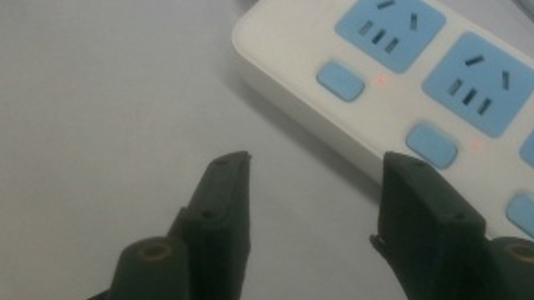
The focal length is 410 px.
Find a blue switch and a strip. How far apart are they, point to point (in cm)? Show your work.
Blue switch: pixel (430, 142), depth ≈ 14.8 cm
Strip: pixel (453, 90), depth ≈ 15.3 cm
Gap across the image ≈ 2.3 cm
Depth gap = 15.3 − 14.8 = 0.5 cm
Total distance = √(gap across the image² + depth gap²) = √(2.3² + 0.5²) = 2.4 cm
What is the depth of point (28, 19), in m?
0.21
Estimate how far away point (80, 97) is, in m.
0.19
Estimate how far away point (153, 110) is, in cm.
18.7
